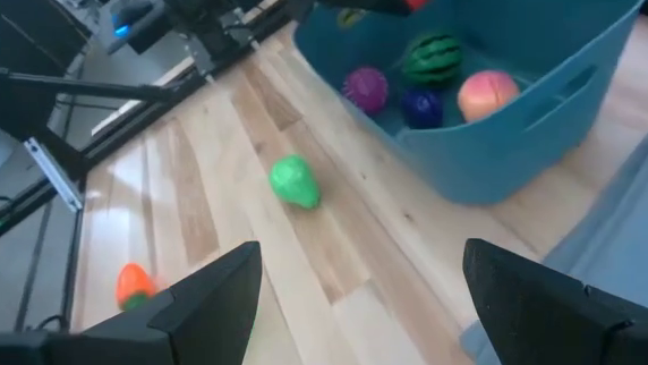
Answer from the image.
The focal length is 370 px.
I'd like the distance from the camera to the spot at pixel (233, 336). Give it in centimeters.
8.3 cm
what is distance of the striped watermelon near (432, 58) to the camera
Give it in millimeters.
380 mm
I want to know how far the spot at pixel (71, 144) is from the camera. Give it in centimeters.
69.3 cm
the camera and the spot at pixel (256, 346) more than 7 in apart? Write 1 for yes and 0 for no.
1
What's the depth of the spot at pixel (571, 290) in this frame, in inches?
2.8 in
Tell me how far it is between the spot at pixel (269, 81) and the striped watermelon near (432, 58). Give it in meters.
0.302 m
